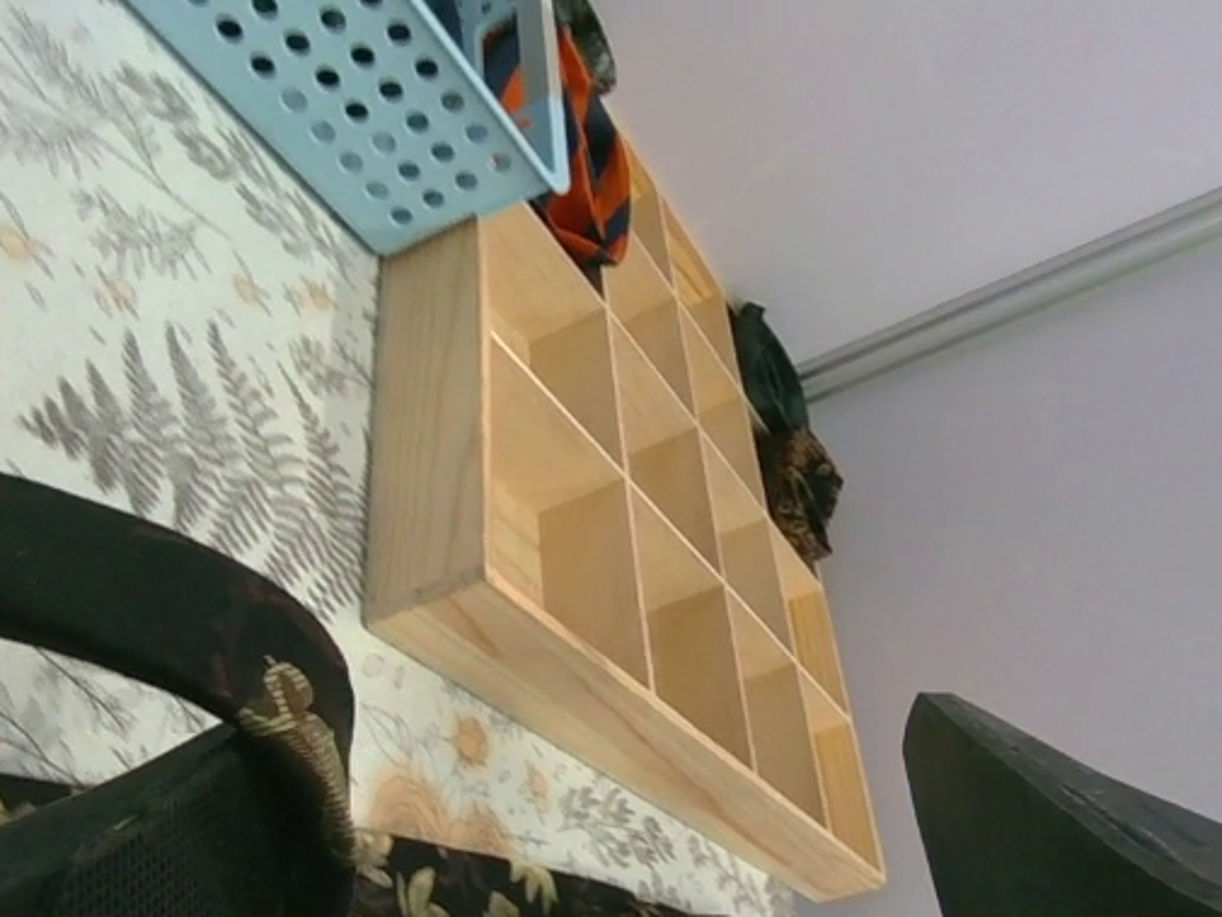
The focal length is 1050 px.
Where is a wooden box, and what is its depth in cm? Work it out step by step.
Pixel: (589, 579)
Opposite edges: (466, 225), (664, 807)
Span in pixels = sqrt((664 - 466)^2 + (807 - 225)^2) = 615 px
Physical span: about 27.1 cm
Distance from the camera = focal length * physical span / span in pixels = 1050 * 27.1 / 615 = 46.3 cm
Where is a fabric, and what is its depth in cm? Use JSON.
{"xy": [589, 216], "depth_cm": 51.7}
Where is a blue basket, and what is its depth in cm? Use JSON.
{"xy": [339, 71], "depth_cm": 35.6}
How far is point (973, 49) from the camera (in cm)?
65.6
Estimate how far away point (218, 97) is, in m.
0.367
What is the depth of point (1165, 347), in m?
0.756
